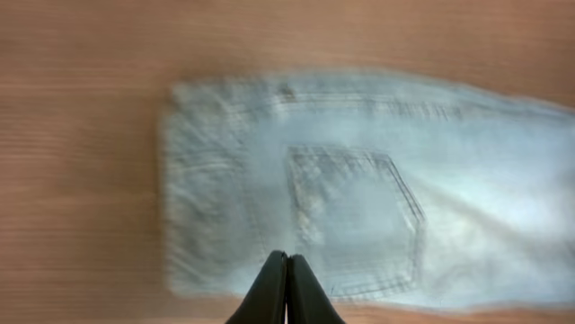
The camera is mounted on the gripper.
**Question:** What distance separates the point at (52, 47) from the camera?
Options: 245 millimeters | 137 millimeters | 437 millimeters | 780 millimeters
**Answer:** 245 millimeters

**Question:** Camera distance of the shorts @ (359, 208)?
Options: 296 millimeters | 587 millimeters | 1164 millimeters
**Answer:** 296 millimeters

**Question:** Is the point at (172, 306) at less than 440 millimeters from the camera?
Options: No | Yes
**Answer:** Yes

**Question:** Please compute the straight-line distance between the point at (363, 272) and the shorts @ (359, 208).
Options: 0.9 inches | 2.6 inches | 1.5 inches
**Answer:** 2.6 inches

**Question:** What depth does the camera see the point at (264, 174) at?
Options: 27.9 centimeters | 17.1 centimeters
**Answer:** 27.9 centimeters

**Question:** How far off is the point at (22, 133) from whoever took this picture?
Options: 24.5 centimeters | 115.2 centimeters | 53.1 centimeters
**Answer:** 24.5 centimeters

